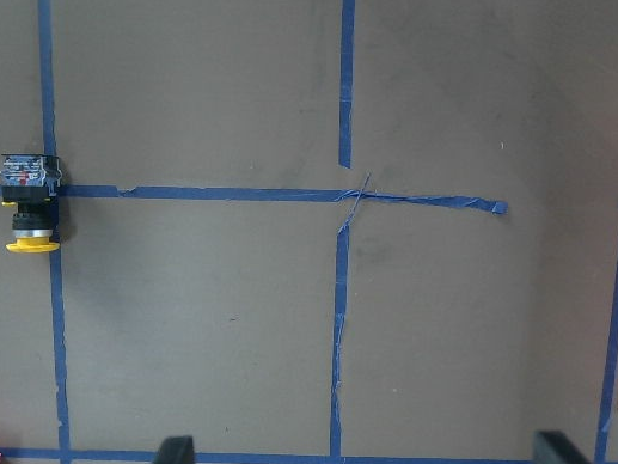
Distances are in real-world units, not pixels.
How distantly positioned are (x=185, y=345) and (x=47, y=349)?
12.2cm

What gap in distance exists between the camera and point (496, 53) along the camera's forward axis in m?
0.440

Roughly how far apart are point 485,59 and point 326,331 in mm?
257

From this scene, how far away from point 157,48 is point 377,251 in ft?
0.792

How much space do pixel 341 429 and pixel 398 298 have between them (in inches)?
5.08

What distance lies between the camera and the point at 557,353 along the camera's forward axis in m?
0.471

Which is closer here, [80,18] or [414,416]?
[80,18]

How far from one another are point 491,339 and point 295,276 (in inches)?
6.94

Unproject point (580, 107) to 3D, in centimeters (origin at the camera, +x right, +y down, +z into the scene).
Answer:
(21.8, -10.0, 44.4)

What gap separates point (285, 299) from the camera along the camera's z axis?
0.472 m

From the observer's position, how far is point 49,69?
453 mm

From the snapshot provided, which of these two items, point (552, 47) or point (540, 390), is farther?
point (540, 390)

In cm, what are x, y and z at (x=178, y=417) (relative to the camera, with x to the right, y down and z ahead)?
(-11.5, 16.5, 48.9)

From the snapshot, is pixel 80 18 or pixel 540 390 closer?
pixel 80 18

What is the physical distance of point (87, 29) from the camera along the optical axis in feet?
1.469

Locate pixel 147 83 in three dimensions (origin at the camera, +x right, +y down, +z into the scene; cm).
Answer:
(-13.0, -12.0, 45.2)

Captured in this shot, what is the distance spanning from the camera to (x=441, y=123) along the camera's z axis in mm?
449

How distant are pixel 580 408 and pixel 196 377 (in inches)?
13.25

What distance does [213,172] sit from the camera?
18.09 inches

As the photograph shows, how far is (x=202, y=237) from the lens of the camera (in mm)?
467

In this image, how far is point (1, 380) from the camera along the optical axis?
19.26 inches
